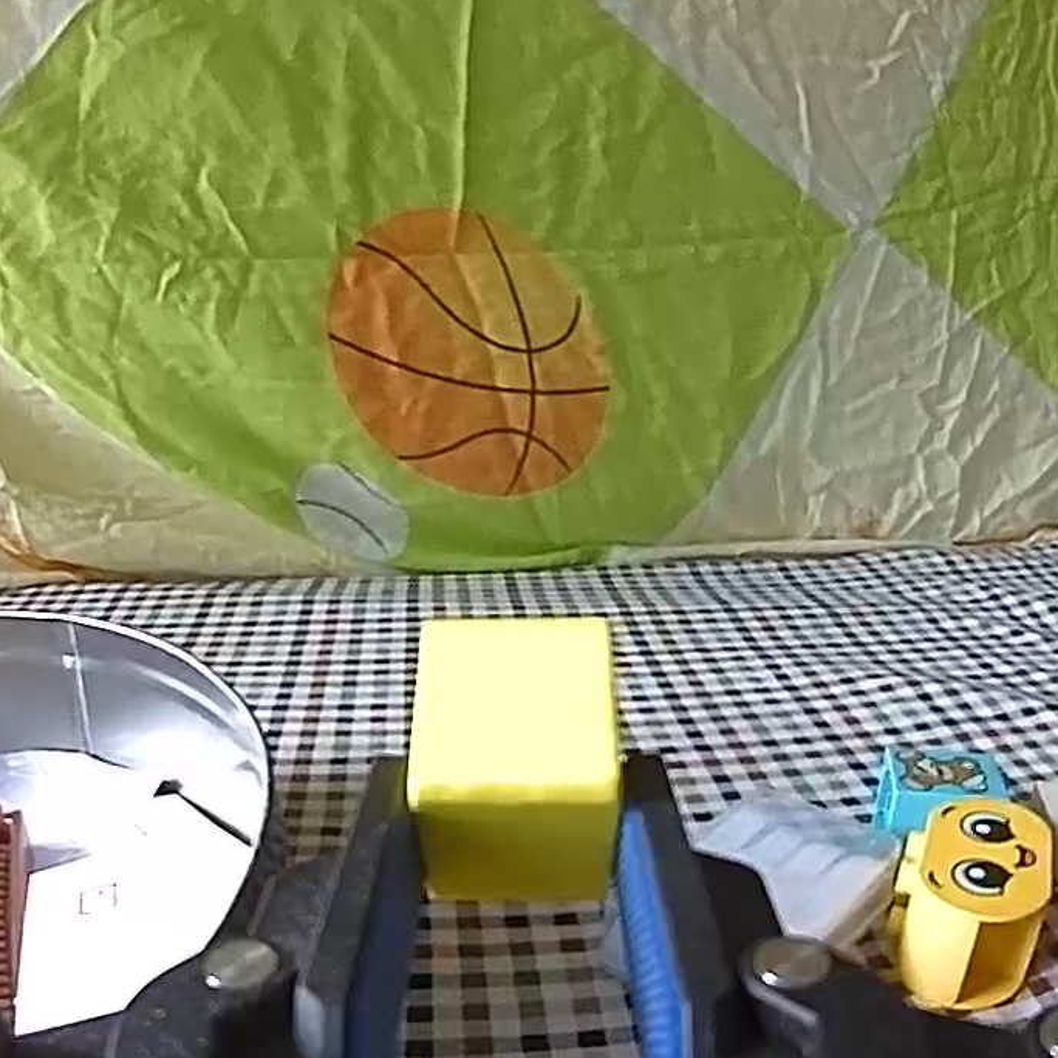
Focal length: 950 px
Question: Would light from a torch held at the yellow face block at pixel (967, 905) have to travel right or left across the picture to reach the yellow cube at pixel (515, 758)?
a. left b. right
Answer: a.

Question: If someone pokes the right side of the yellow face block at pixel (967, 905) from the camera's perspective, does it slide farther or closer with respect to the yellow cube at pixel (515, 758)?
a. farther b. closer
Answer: b.

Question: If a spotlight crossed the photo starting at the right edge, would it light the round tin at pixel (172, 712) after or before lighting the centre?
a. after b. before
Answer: a.

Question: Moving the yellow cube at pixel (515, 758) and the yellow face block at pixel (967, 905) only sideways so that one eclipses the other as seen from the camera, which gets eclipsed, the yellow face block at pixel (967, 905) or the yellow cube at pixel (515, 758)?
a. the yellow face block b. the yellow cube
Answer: a.

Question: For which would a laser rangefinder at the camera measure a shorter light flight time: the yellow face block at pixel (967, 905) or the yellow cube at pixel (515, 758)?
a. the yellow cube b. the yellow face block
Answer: a.

